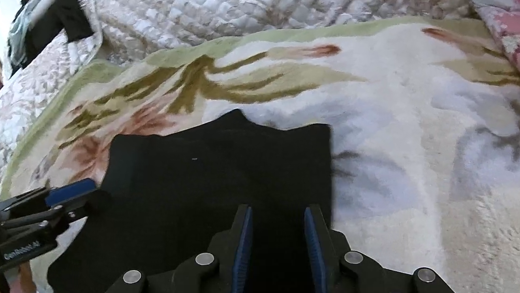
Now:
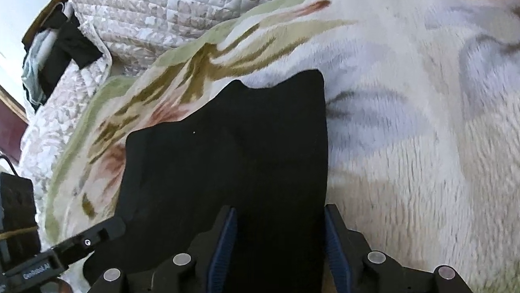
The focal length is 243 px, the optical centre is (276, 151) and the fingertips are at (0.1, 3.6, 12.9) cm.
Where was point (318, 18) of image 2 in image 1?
[329, 65]
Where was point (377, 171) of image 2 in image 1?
[374, 235]
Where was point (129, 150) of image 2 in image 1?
[115, 152]
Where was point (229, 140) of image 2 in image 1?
[233, 177]
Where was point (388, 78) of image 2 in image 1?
[390, 147]
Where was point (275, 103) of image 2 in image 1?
[284, 149]
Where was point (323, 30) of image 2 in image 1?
[334, 80]
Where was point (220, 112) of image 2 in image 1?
[224, 143]
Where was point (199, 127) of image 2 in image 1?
[202, 154]
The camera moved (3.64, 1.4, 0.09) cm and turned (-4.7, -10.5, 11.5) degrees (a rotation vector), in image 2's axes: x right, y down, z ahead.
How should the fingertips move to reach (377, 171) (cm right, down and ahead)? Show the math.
In image 1: (374, 235)
Lens distortion: too large to triangulate
Depth by eye ≈ 12.1 cm
Right of the camera ≈ 5.4 cm
Down from the camera ≈ 1.1 cm
Offset = (right, down, depth) - fingertips = (5.4, 1.1, 12.1) - (0.1, 3.6, 12.9) = (5.3, -2.5, -0.8) cm
Between the fingers? no
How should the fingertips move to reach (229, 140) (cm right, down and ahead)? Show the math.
In image 1: (233, 177)
Lens distortion: small
Without the rotation = (233, 177) rotated by (4.7, 10.5, -11.5) degrees = (282, 160)
Disparity in x = 282 - 229 = 53 px
Pixels from centre = 282 - 276 = 6 px
Depth = (focal length · move right - pixels from centre · move ahead) / disparity = (243 · 3.64 - 6 · 0.09) / 53 = (884.52 - 0.54) / 53 = 883.98 / 53 = 16.7 cm
Right of the camera = (x - centre x) · depth / focal length = (229 - 276) · 16.7 / 243 = -3.2 cm
Down from the camera = (y - centre y) · depth / focal length = (140 - 151) · 16.7 / 243 = -0.8 cm
Offset = (right, down, depth) - fingertips = (-3.2, -0.8, 16.7) - (0.1, 3.6, 12.9) = (-3.3, -4.4, 3.8) cm
Between the fingers? no
